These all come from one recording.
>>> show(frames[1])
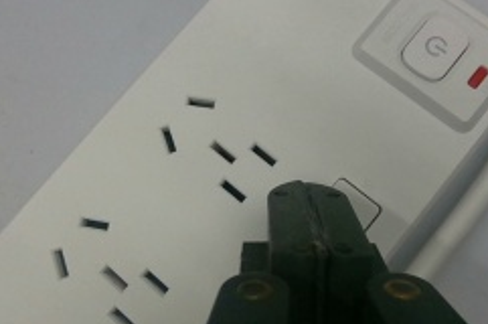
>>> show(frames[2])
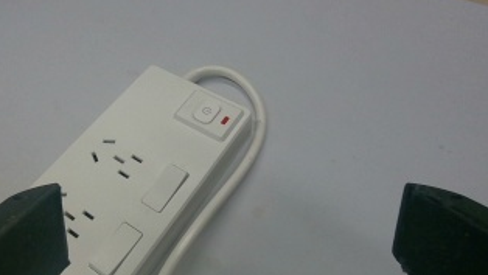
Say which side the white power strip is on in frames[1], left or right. right
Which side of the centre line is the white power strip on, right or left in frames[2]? left
